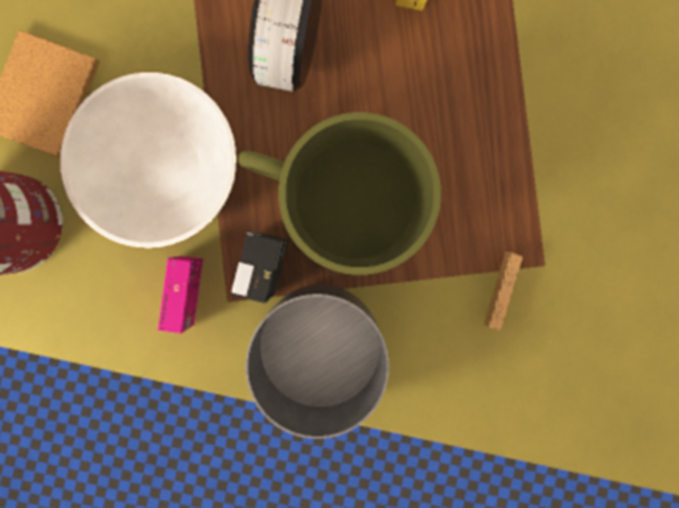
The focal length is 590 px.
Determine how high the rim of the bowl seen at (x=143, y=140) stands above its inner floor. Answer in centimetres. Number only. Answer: 3.6
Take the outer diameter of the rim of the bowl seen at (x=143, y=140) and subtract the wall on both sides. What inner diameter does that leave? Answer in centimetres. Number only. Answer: 11.5
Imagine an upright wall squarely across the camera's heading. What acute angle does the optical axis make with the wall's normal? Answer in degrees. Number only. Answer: 88
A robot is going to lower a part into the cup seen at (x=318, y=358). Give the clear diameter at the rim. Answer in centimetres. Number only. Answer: 8.8
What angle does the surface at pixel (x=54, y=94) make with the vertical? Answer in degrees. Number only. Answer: 90
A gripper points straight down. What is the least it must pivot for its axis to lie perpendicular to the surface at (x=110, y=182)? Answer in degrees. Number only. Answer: 36
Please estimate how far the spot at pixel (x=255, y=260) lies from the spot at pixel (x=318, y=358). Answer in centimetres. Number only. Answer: 10.0
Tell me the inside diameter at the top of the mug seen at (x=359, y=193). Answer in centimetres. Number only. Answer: 9.0
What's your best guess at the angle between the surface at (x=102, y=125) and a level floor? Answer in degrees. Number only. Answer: 47
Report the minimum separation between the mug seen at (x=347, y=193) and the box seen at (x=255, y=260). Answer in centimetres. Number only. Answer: 0.8
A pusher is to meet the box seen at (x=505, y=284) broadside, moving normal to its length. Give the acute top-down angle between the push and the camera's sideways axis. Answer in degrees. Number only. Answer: 22
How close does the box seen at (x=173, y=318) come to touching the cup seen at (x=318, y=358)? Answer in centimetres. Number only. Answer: 5.0
